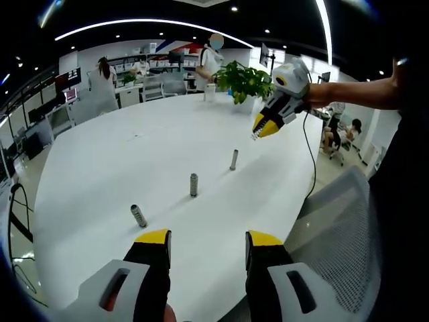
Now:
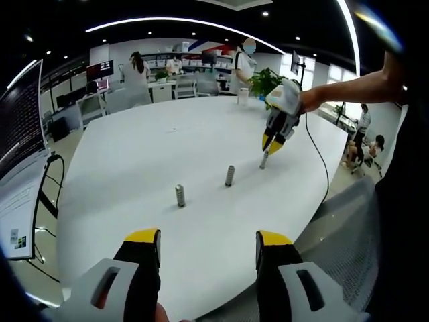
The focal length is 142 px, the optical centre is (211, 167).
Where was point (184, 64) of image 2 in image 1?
[152, 65]
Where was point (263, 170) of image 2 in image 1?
[234, 171]
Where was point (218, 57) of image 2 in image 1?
[186, 56]
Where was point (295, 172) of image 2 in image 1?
[272, 168]
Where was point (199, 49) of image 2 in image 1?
[166, 50]
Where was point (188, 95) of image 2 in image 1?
[155, 97]
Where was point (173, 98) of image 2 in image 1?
[141, 101]
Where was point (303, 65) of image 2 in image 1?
[272, 57]
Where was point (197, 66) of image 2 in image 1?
[164, 66]
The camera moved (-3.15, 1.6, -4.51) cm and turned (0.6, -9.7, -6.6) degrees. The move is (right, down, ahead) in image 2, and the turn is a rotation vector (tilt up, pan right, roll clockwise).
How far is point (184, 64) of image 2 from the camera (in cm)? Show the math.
In image 1: (152, 65)
Lens distortion: too large to triangulate
Depth ≈ 442.0 cm
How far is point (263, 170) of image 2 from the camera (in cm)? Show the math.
In image 1: (234, 171)
Lens distortion: small
Without the rotation = (234, 171) rotated by (-0.6, 9.7, 6.6) degrees = (259, 177)
Disparity in y = 177 - 170 = 7 px, too small to triangulate
Depth ≈ 41.0 cm
